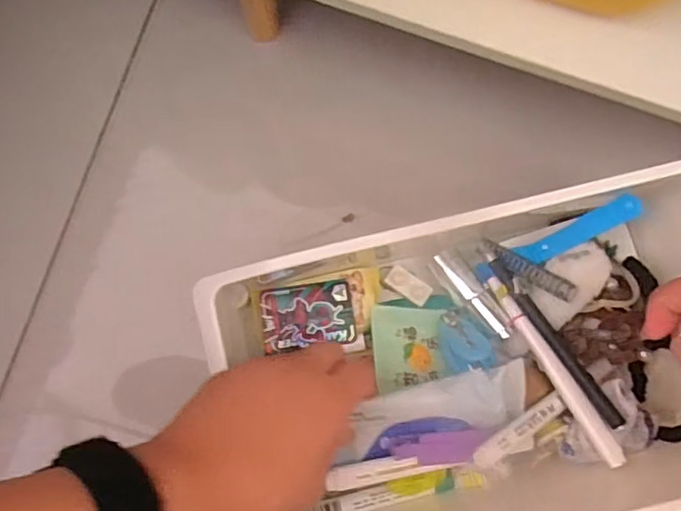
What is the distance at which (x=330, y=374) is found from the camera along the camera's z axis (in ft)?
0.890

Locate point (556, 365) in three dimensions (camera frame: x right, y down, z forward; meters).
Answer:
(0.128, 0.066, 0.339)

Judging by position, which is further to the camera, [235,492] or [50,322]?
[50,322]

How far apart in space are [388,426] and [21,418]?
0.265 meters

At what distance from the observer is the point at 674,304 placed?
26.5cm

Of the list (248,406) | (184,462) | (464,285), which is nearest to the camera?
(184,462)

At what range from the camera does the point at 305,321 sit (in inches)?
14.22

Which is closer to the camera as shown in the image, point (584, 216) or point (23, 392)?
point (584, 216)

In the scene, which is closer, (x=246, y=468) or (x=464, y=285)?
(x=246, y=468)

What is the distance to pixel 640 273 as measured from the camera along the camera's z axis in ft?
1.184

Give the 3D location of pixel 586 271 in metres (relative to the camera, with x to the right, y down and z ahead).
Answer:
(0.148, 0.010, 0.344)

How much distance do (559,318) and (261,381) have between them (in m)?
0.193

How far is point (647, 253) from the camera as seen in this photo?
1.206ft

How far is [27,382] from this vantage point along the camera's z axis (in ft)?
1.281

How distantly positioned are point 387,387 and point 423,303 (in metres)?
0.064

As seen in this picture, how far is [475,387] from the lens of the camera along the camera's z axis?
1.044ft

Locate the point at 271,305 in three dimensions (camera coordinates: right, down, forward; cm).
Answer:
(-4.5, 3.2, 36.0)

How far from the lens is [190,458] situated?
21.2 centimetres

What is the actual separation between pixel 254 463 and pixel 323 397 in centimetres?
5.0

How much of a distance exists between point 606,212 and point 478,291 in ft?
0.287

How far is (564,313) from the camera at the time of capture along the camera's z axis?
0.345 m

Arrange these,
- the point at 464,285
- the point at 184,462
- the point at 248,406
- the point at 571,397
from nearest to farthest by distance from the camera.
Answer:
the point at 184,462 → the point at 248,406 → the point at 571,397 → the point at 464,285
